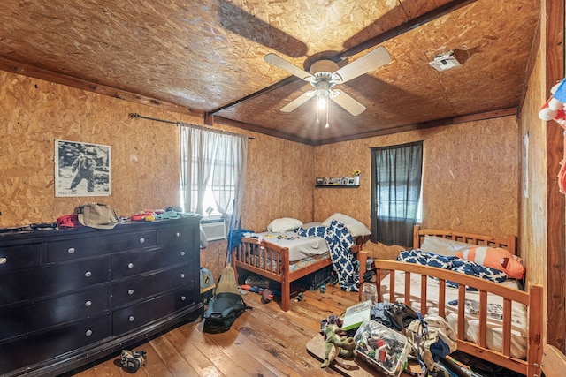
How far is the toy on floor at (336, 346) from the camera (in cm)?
131.6
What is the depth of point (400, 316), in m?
1.423
